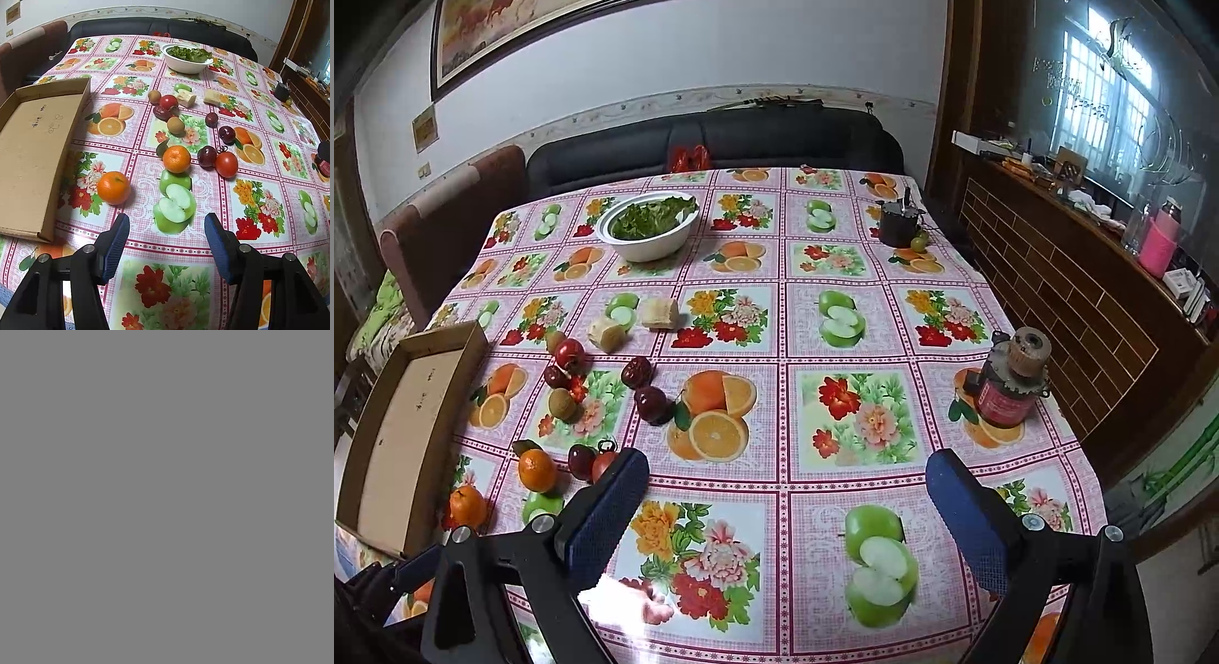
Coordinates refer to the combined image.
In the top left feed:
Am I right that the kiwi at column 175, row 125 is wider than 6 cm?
No.
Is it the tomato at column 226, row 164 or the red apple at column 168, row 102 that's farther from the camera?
That would be the red apple.
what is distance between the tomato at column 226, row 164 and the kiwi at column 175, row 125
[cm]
Roughly 9.3 cm.
